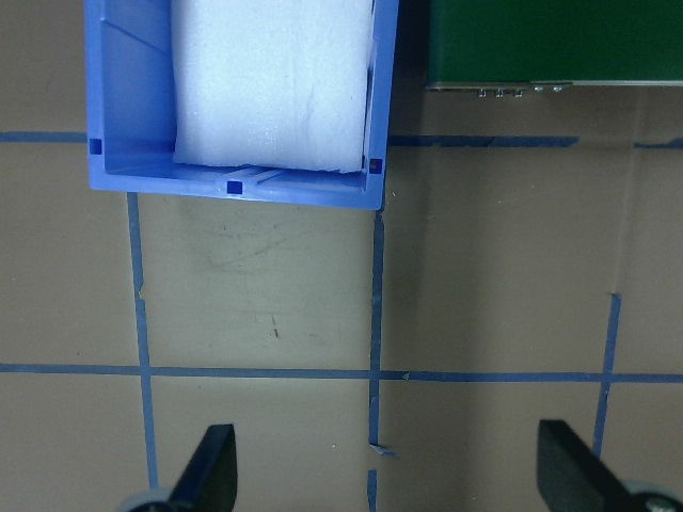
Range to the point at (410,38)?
445 mm
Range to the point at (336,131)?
431 mm
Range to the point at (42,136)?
469 mm
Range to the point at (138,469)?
545 mm
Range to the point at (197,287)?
499 mm
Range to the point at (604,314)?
499 mm
